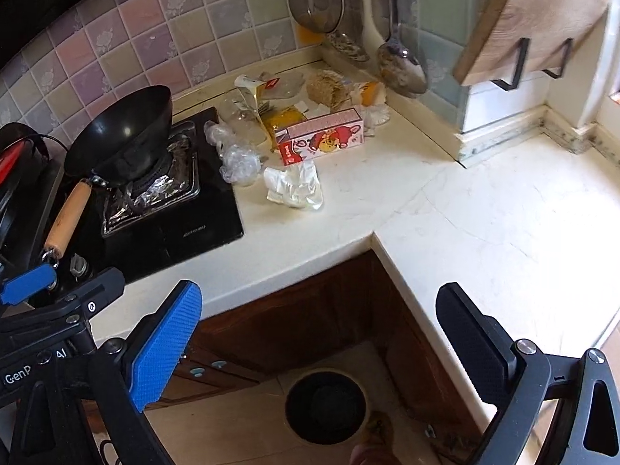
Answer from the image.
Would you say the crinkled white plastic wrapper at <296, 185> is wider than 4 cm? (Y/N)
Y
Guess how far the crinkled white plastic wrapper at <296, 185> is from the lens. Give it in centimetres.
39.3 cm
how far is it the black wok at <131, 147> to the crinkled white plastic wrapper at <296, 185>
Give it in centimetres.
24.4 cm
